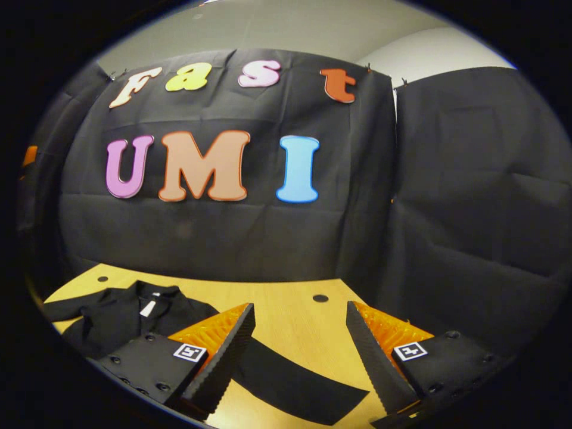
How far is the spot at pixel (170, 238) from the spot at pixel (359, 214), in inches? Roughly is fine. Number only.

32

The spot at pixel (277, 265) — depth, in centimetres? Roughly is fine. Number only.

78

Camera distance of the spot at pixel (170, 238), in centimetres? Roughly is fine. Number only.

69

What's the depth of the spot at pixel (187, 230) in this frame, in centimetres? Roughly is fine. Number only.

70

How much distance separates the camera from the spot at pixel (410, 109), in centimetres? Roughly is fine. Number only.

73

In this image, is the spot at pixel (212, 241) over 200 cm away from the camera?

No.

